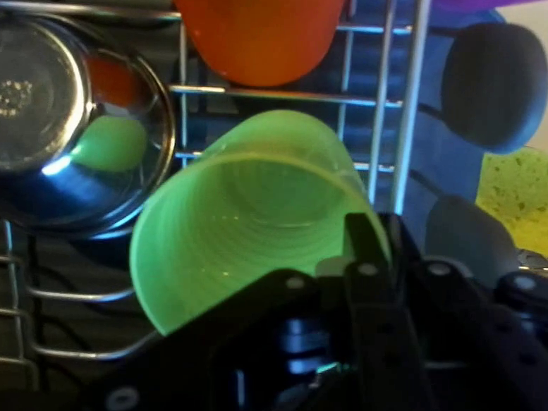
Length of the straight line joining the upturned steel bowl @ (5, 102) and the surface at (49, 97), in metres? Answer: Best guess: 0.014 m.
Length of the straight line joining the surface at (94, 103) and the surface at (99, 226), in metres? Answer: Best guess: 0.060 m.
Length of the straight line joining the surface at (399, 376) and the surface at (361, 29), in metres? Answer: Best guess: 0.191 m.
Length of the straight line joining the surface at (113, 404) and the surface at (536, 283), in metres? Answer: Best guess: 0.094 m.
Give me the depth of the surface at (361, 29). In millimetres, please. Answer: Somewhere near 239 mm.
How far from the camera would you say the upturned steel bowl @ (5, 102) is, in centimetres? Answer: About 16.7 cm from the camera.
